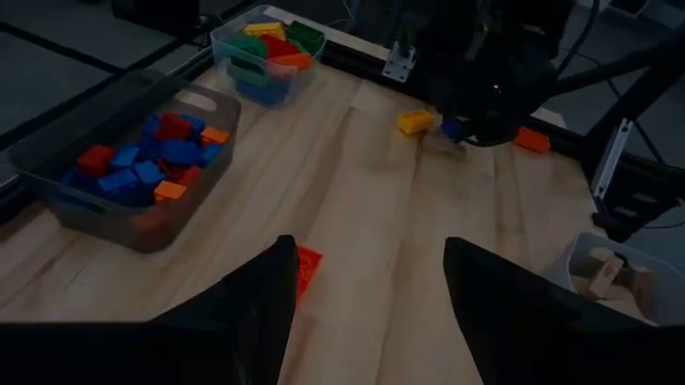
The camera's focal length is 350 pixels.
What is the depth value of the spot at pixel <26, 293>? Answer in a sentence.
The z-distance from the camera to the spot at pixel <26, 293> is 0.30 meters.
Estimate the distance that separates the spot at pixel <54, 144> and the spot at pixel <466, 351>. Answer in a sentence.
The spot at pixel <466, 351> lies at a distance from the spot at pixel <54, 144> of about 0.47 meters.
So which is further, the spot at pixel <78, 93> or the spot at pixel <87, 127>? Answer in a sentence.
Comparing the spot at pixel <78, 93> with the spot at pixel <87, 127>, the object at greater depth is the spot at pixel <78, 93>.
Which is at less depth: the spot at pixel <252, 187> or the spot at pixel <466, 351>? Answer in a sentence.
In this photo, of the spot at pixel <252, 187> and the spot at pixel <466, 351>, the one closer to the camera is the spot at pixel <466, 351>.
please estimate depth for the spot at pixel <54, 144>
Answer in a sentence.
Relative to the camera, the spot at pixel <54, 144> sits at a depth of 0.34 meters.
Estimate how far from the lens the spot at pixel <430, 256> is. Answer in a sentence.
The camera sees the spot at pixel <430, 256> at a depth of 0.44 meters.
